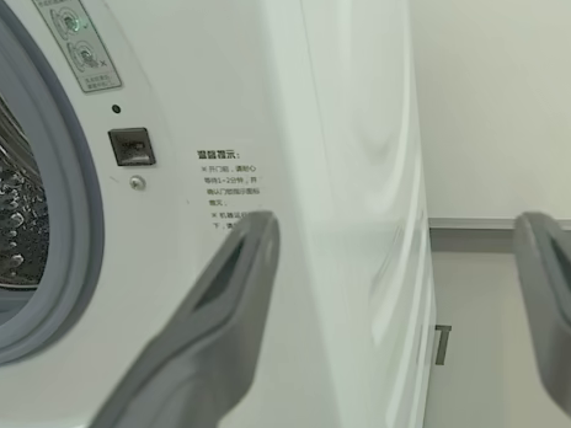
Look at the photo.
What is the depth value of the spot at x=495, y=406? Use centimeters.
69.8 cm.
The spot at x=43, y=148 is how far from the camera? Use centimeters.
33.8 cm.
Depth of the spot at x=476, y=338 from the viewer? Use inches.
31.9 in.
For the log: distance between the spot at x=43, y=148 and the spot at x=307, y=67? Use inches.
5.7 in.
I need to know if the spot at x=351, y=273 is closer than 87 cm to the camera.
Yes.
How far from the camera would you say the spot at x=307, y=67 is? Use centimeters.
30.0 cm.
